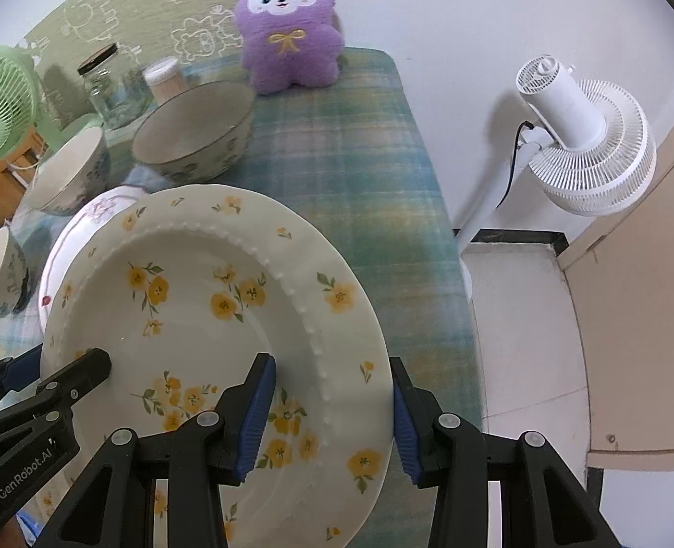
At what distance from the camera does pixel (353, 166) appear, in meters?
about 0.269 m
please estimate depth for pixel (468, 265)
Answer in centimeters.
about 102.2 cm
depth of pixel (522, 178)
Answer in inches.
about 28.3 in
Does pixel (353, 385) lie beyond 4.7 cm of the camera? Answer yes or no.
yes
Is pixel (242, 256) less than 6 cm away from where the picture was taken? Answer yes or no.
no
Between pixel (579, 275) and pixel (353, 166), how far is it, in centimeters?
about 115.2 cm
